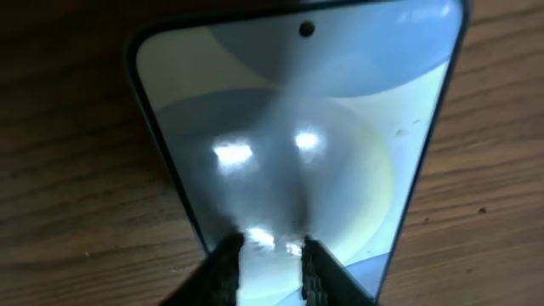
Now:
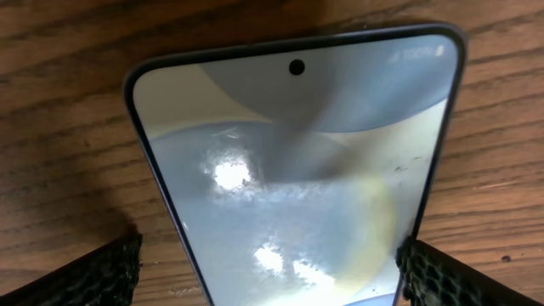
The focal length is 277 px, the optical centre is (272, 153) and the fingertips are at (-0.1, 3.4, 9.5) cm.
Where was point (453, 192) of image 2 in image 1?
[443, 153]
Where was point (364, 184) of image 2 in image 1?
[366, 149]
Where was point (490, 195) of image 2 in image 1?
[475, 154]
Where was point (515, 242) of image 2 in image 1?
[491, 195]
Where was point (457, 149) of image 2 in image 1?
[449, 111]
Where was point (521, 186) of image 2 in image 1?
[501, 144]
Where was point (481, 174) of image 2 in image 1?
[468, 134]
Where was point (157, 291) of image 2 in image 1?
[161, 271]
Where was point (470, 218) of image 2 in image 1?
[456, 176]
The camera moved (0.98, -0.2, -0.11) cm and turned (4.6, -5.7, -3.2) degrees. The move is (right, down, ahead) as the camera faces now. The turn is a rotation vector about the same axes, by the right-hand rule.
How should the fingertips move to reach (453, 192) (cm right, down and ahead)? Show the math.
Match in image 1: (443, 153)
Lens distortion: small
Corrected for the turn = (443, 153) rotated by (-4.6, 5.7, 3.2) degrees = (484, 187)
Shift in x = 484 − 453 = 31 px
Pixels from centre = 484 − 272 = 212 px
Depth = (focal length × move right − pixels from centre × move ahead) / shift = (277 × 0.98 − 212 × (-0.11)) / 31 = (271.46 − (-23.32)) / 31 = 294.78 / 31 = 9.5 cm
Right of the camera = (x − centre x) × depth / focal length = (453 − 272) × 9.5 / 277 = 6.2 cm
Down from the camera = (y − centre y) × depth / focal length = (192 − 153) × 9.5 / 277 = 1.3 cm
Offset = (right, down, depth) − fingertips = (6.2, 1.3, 9.5) − (-0.1, 3.4, 9.5) = (6.3, -2.1, 0.0) cm
Is that point where the fingertips would close? no
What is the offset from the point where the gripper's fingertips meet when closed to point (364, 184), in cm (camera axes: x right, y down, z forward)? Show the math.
Match in image 1: (366, 149)
Lens distortion: small
Corrected for the turn = (366, 149) rotated by (-4.6, 5.7, 3.2) degrees = (398, 178)
Shift in x = 398 − 364 = 34 px
Pixels from centre = 398 − 272 = 126 px
Depth = (focal length × move right − pixels from centre × move ahead) / shift = (277 × 0.98 − 126 × (-0.11)) / 34 = (271.46 − (-13.86)) / 34 = 285.32 / 34 = 8.4 cm
Right of the camera = (x − centre x) × depth / focal length = (364 − 272) × 8.4 / 277 = 2.8 cm
Down from the camera = (y − centre y) × depth / focal length = (184 − 153) × 8.4 / 277 = 0.9 cm
Offset = (right, down, depth) − fingertips = (2.8, 0.9, 8.4) − (-0.1, 3.4, 9.5) = (2.9, -2.5, -1.1) cm
Is that point where the fingertips would close? no
